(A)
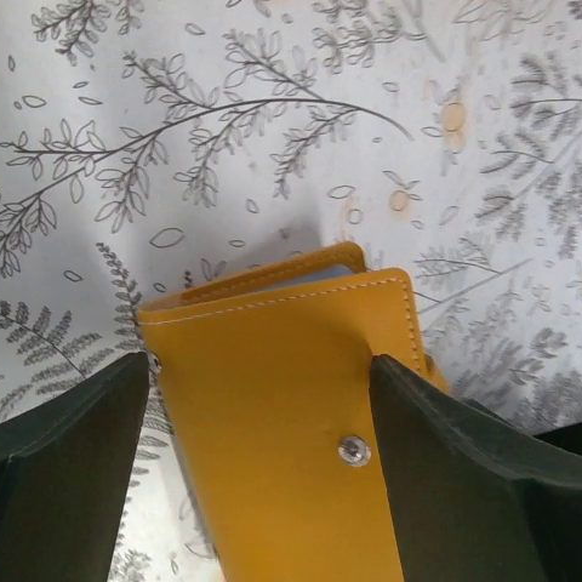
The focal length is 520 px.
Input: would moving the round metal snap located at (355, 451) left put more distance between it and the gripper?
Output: Nope.
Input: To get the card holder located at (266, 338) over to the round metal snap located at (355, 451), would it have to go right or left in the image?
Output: Right.
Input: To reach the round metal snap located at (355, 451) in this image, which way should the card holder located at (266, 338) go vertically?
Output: Down.
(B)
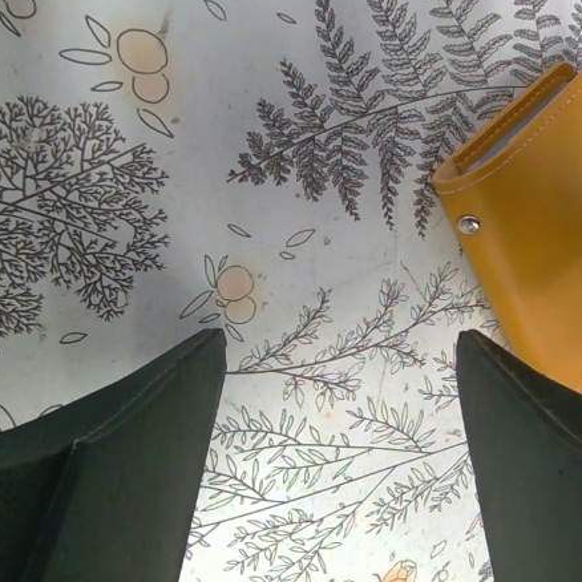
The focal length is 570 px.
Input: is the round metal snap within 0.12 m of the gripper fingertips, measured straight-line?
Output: Yep.
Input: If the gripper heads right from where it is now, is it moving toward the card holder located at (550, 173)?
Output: Yep.
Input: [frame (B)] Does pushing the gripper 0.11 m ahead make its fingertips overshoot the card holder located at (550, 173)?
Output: Yep.
